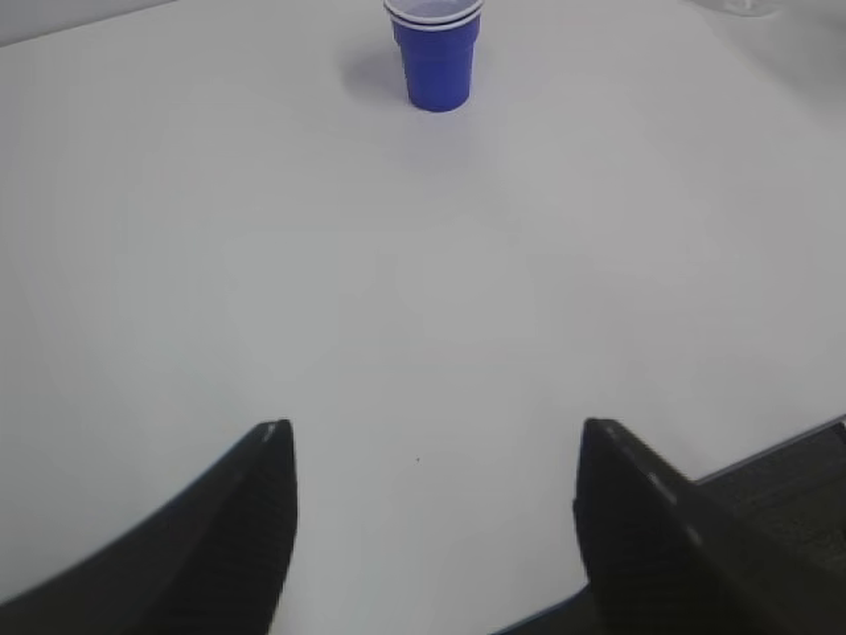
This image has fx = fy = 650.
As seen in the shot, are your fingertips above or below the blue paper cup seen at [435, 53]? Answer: The fingertips appear below the blue paper cup seen at [435, 53] in the shot.
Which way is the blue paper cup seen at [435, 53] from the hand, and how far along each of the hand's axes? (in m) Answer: 0.004 meters right, 0.067 meters up and 0.394 meters forward, gripper frame.
